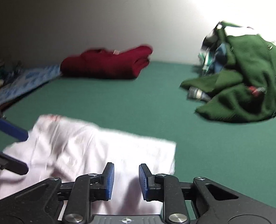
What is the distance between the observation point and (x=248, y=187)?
0.604 ft

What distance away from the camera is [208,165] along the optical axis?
8.94 inches

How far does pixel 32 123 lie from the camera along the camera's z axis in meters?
0.342

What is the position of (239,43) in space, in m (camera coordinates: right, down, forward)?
(0.255, -0.175, 0.369)

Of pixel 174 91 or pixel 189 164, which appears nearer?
pixel 189 164

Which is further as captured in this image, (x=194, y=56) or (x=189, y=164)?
(x=194, y=56)

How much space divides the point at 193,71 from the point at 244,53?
0.700 ft

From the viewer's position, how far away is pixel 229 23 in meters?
0.405

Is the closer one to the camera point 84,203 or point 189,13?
point 84,203

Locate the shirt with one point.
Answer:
(85, 154)

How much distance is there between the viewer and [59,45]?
79.6 centimetres

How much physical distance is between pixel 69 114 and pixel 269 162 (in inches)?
15.33

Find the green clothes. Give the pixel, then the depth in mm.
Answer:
(247, 78), 325 mm

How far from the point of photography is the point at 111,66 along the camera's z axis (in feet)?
1.658

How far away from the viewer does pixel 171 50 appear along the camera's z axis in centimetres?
63.8

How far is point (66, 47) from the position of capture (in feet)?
2.592

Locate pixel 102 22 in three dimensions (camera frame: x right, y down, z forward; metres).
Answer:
(-0.144, -0.378, 0.668)

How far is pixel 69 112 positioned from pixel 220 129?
309 mm

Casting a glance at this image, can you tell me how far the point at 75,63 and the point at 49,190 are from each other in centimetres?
53.3

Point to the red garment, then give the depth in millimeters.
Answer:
(107,63), 511 millimeters
